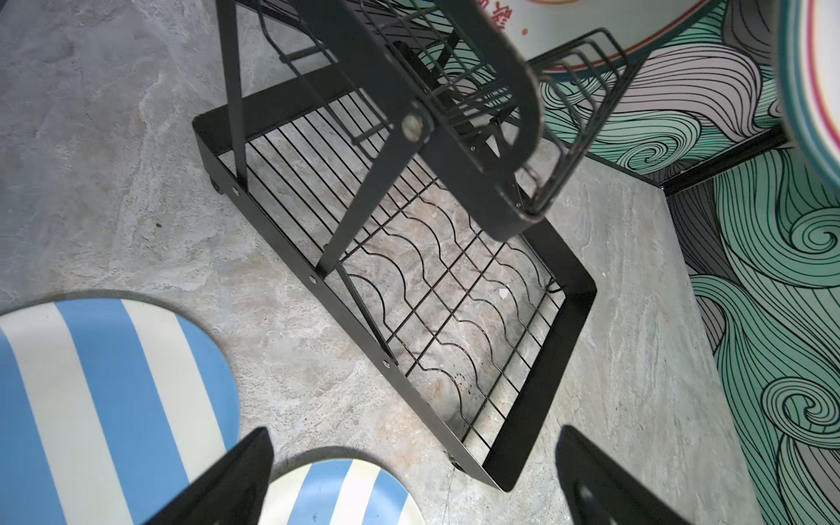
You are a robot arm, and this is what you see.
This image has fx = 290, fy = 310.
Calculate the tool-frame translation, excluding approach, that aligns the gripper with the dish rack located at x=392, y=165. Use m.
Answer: It's 0.009 m left and 0.069 m up in the gripper's frame.
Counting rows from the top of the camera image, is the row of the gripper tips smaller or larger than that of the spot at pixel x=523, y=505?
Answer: The row number is smaller for the gripper tips.
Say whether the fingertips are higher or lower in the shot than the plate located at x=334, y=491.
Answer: The fingertips are higher in the shot.
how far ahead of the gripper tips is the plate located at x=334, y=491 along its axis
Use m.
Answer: Still 0.089 m.
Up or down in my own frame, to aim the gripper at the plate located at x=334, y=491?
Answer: For pointing at the plate located at x=334, y=491, the required vertical shift in the gripper's own frame is down.
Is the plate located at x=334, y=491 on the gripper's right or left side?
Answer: That's left.
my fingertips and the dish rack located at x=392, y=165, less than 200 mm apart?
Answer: Yes
